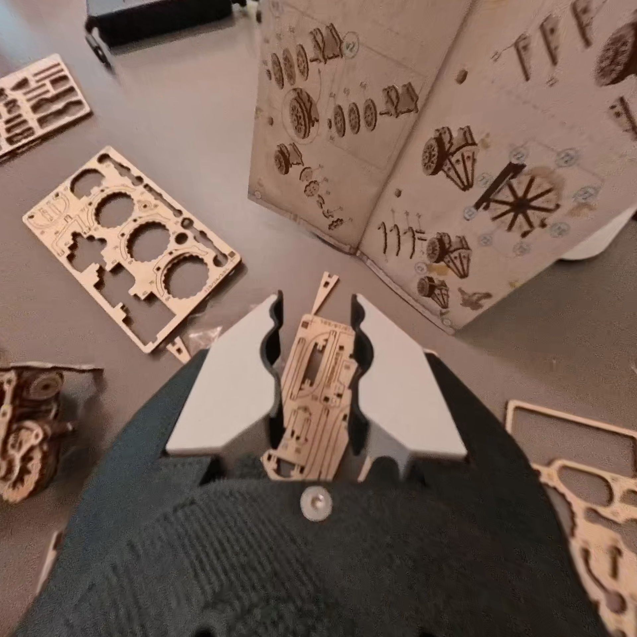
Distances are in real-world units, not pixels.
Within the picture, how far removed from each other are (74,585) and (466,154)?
0.17 metres

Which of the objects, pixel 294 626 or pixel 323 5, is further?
pixel 323 5

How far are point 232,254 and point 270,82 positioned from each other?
0.324ft

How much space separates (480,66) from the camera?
0.10m

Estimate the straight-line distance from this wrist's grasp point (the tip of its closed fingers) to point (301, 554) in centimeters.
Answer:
12.1

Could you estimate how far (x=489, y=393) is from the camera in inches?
6.41

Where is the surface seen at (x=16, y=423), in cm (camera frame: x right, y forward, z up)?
(-15.9, 14.0, -5.5)

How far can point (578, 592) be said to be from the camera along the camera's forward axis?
0.04 metres

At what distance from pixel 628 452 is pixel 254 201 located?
276mm

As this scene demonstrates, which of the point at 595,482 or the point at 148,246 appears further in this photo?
the point at 148,246

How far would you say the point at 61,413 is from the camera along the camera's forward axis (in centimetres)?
17.5

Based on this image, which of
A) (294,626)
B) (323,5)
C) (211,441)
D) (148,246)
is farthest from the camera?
(148,246)

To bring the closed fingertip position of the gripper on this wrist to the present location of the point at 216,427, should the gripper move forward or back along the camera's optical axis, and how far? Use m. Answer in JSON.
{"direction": "back", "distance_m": 0.085}

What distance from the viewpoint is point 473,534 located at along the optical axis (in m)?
0.05

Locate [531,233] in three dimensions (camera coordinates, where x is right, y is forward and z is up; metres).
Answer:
(0.092, 0.115, 0.037)

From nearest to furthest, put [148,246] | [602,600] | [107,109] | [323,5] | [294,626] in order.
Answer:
[294,626]
[323,5]
[602,600]
[148,246]
[107,109]

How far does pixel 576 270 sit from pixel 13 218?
423mm

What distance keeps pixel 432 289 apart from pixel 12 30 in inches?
19.02

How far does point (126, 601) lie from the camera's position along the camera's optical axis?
3.9 centimetres

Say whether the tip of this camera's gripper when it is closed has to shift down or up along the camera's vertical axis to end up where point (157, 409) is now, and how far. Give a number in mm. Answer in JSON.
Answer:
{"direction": "down", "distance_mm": 39}

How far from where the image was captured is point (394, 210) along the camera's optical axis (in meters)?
0.15

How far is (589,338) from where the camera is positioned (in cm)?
16.7

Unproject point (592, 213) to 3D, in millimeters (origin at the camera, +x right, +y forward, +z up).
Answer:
(103, 100, 39)

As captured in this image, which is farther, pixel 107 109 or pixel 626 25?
pixel 107 109

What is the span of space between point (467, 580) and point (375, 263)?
0.16 meters

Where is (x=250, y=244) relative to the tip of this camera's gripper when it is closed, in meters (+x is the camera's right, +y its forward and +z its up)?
(-0.050, 0.045, 0.040)

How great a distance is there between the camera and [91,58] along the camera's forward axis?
0.26m
